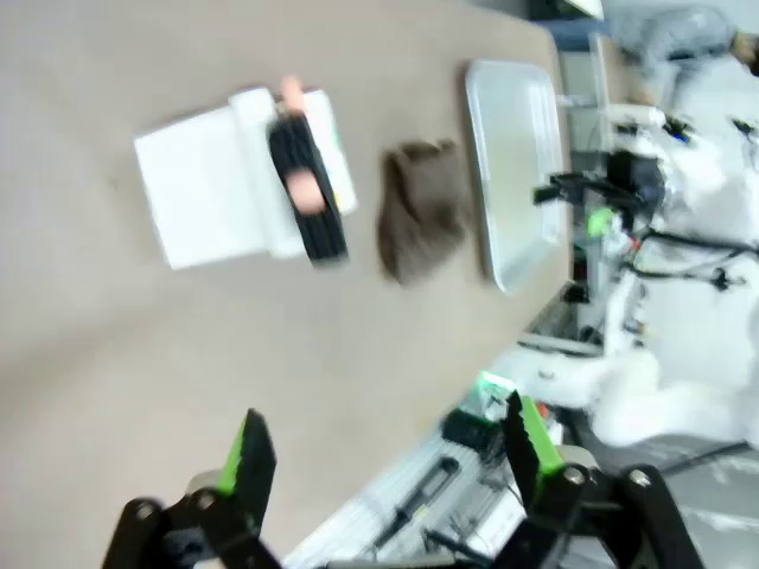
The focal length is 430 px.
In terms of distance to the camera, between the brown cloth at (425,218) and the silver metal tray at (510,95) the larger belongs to the silver metal tray.
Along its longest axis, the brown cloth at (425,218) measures 16 cm.
